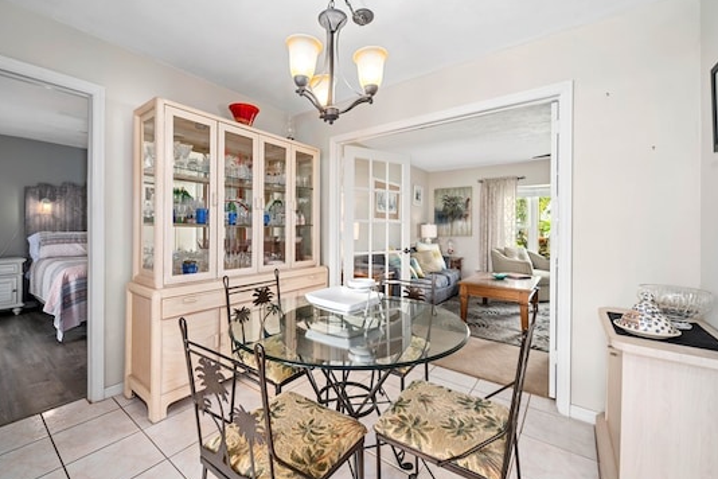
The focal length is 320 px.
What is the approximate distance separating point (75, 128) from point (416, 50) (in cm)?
424

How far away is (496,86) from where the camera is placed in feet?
7.71

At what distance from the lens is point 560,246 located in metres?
2.22

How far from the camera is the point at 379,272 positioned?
3.57m

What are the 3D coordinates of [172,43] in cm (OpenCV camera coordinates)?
(-133, -139, 209)

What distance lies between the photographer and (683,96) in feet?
6.07

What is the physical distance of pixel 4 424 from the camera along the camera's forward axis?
5.93 feet

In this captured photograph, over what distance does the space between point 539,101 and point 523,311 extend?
8.37ft

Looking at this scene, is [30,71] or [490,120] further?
[490,120]

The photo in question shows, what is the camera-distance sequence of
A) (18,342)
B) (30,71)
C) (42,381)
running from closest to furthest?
(30,71) → (42,381) → (18,342)

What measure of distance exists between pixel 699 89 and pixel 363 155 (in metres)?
2.36

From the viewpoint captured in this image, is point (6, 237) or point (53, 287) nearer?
point (53, 287)

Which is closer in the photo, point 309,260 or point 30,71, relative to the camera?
point 30,71

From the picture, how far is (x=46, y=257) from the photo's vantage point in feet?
12.8

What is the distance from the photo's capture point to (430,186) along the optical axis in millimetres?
7335

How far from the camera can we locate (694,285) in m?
1.90

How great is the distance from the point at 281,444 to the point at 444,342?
79cm

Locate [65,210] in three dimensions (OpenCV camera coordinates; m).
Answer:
(-4.34, -0.43, 4.31)

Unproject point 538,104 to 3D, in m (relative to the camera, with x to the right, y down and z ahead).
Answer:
(1.23, -0.95, 2.28)

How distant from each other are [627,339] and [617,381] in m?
0.51

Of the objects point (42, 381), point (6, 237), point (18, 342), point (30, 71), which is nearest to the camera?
point (30, 71)

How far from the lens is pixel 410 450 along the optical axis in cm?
118

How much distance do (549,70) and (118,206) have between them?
3.12m
